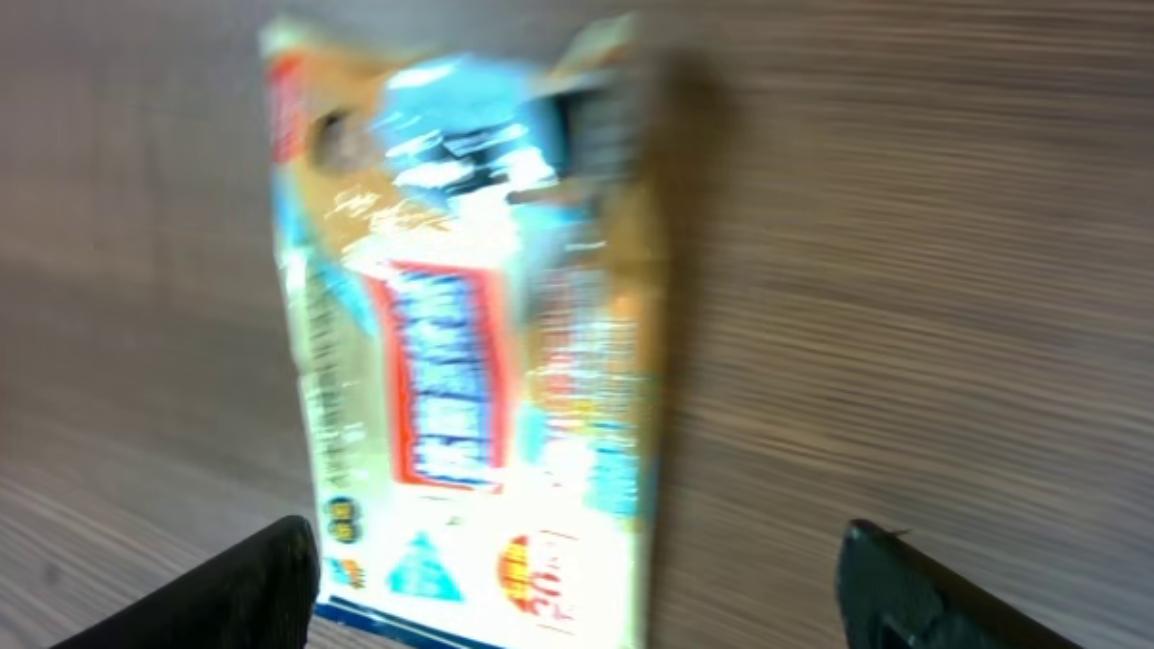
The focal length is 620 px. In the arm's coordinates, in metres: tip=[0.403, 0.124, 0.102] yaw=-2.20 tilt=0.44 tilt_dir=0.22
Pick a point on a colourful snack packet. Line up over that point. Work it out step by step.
Colourful snack packet: at (470, 254)
Going straight down, the gripper lands at: (693, 381)
Gap right in the image: about -0.059 m
Gap up in the image: about 0.041 m
Image right, in the arm's axes = (cos(yaw), sin(yaw)) = (cos(-2.20), sin(-2.20)) = (-0.589, -0.808)
Image up, in the arm's axes = (-sin(yaw), cos(yaw)) = (0.808, -0.589)
Move = gap right * image right + gap up * image up = -0.059 * (-0.589, -0.808) + 0.041 * (0.808, -0.589) = (0.068, 0.024) m
Target = tip + move = (0.403, 0.124) + (0.068, 0.024) = (0.471, 0.148) m
Distance to move = sqrt(0.068^2 + 0.024^2) = 0.072 m
Lined up already (within 0.02 m)? 0.072 >= 0.02, so no
